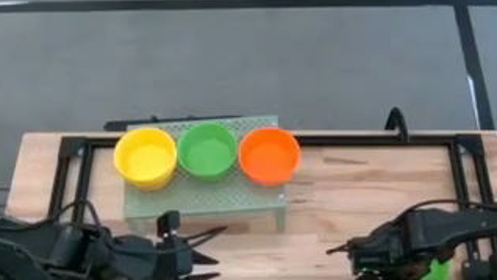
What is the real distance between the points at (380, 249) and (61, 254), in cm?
48.2
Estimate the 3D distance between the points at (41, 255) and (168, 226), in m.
0.19
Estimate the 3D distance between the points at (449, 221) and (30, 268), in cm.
71.4
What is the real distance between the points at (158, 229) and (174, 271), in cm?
12.3
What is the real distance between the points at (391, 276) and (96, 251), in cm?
51.9
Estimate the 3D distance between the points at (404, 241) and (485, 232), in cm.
11.5
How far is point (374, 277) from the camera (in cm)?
91.0
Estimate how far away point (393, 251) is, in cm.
79.1
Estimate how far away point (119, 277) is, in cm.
67.5
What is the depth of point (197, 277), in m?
0.81
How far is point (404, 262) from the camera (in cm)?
76.6
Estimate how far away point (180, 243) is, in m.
0.74
